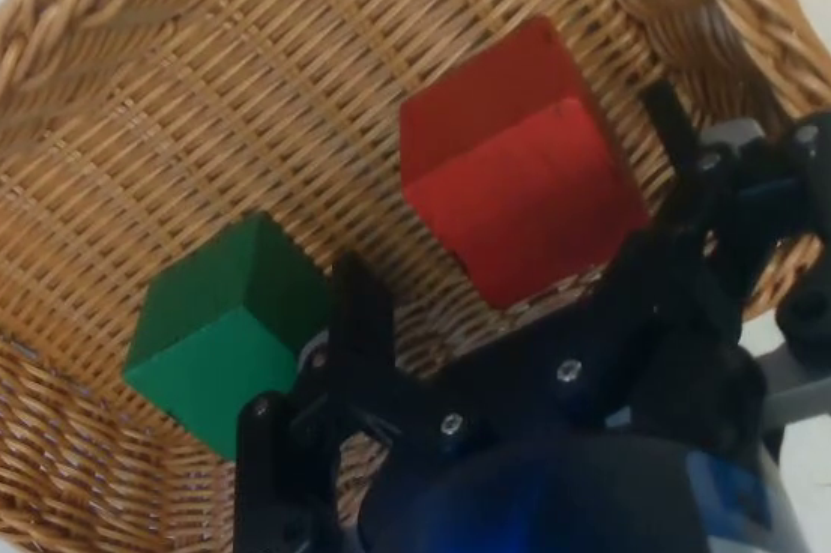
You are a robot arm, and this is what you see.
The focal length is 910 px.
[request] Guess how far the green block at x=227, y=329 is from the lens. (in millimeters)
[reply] ~265 millimeters.
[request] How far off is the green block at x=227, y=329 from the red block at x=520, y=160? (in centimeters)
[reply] ~9.7 centimeters.
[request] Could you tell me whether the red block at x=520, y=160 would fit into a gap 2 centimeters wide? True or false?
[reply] False.
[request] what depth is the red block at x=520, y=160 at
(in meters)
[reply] ~0.232 meters.
